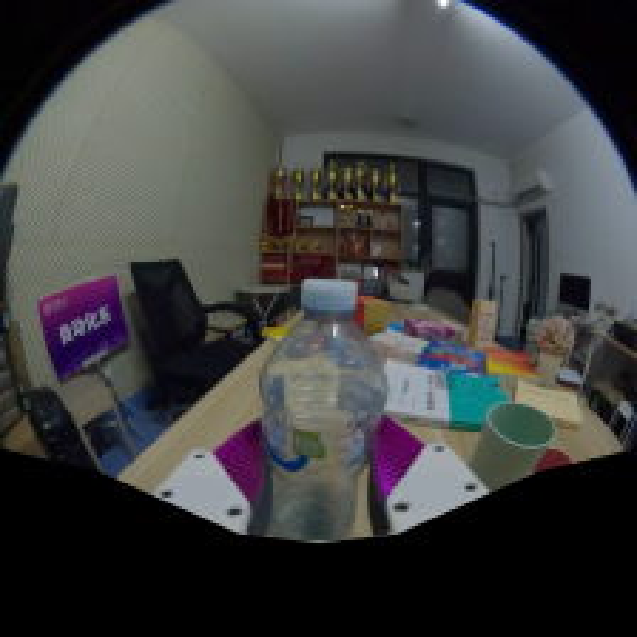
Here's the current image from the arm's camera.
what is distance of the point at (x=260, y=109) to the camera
about 224.1 cm
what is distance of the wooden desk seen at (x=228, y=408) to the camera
about 34.9 cm
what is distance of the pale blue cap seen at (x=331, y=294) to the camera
about 9.9 cm
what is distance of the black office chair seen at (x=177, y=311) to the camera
about 128.4 cm
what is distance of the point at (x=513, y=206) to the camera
about 279.5 cm
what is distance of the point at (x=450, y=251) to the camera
about 327.9 cm
